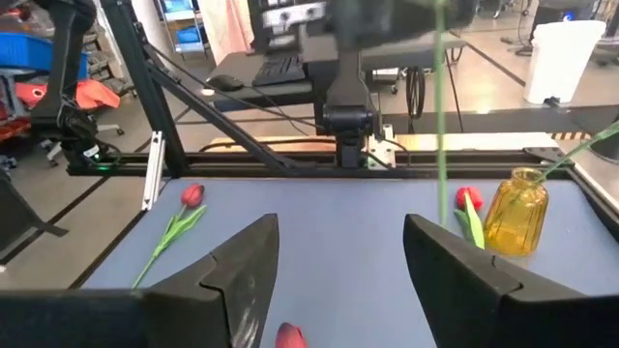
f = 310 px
The spot at (531, 76) appears at a camera distance of 2828 mm.
Looking through the camera, the yellow vase at pixel (517, 222) is about 393 mm away.
Looking through the camera, the red tulip at pixel (469, 207) is about 459 mm away.
Measured in 3D, the distance from the spot at (562, 251) to the yellow vase at pixel (517, 222) is 86 mm.
Between the spot at (468, 310) and the spot at (562, 251), the object deeper in the scene is the spot at (562, 251).
Taking depth into account, the red tulip at pixel (469, 207) and the spot at (531, 76) are 3102 mm apart.
The z-distance from the camera to the spot at (41, 206) is 2200 mm.
The camera is separated from the spot at (75, 254) by 1744 mm.
